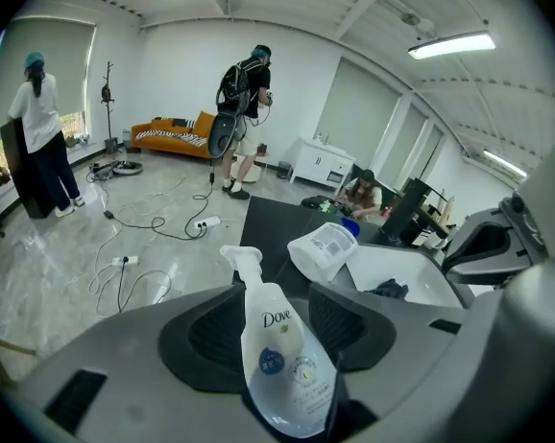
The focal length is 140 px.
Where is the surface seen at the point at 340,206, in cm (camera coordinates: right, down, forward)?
(90.8, -21.1, 199.1)

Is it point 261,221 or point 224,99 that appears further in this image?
point 224,99

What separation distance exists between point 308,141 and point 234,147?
1.418 m

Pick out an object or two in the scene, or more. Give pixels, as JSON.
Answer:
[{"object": "Dove bottle", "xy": [279, 362]}]

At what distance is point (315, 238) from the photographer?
201 mm

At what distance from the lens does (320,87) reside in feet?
6.436

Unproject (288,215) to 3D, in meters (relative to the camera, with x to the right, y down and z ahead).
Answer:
(0.024, -0.013, 0.308)

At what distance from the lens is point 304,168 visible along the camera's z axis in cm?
246.1

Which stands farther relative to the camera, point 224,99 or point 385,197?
point 385,197

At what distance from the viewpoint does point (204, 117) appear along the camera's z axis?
6.929 feet

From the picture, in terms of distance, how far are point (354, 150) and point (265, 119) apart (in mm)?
1996

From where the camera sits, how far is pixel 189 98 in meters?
1.954

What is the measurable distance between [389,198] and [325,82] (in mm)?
2594

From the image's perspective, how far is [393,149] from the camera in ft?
8.669

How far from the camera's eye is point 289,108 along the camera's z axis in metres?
2.197

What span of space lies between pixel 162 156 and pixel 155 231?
1.949 m

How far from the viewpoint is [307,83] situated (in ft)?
6.322

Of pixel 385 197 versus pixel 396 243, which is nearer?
pixel 396 243
